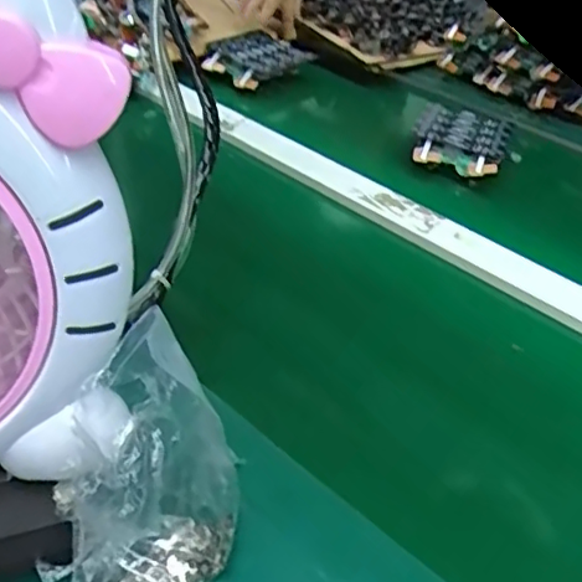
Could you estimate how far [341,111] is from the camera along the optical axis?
1227 millimetres

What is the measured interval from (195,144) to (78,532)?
12.42 inches

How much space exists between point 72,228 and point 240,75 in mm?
779

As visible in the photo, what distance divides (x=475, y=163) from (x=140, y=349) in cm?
60.4

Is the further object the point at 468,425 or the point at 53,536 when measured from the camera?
the point at 468,425

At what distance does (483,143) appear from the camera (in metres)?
0.881

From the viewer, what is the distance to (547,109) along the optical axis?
1.013 m

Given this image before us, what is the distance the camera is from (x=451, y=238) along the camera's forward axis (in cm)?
75.7

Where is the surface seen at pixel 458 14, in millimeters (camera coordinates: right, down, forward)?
(293, -484, 1238)

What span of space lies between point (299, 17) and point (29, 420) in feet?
3.075

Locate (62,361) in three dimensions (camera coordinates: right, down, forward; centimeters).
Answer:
(-11.0, 3.4, 34.3)

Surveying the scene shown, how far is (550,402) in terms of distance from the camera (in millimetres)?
810

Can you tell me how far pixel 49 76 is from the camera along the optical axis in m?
0.280

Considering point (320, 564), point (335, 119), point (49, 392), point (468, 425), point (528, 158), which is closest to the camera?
point (49, 392)

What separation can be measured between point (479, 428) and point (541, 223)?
1.616 feet

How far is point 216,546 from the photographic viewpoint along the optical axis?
16.24 inches

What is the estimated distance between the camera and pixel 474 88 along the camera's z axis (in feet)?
3.488

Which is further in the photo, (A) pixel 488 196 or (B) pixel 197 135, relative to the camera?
(A) pixel 488 196

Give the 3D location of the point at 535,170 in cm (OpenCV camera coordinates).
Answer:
(38.6, -19.0, 111.0)

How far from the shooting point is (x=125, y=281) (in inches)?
13.53

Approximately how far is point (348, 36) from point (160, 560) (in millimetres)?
910

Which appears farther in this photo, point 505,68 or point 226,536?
point 505,68

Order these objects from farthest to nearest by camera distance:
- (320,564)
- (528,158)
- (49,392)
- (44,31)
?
(528,158) > (320,564) > (49,392) > (44,31)
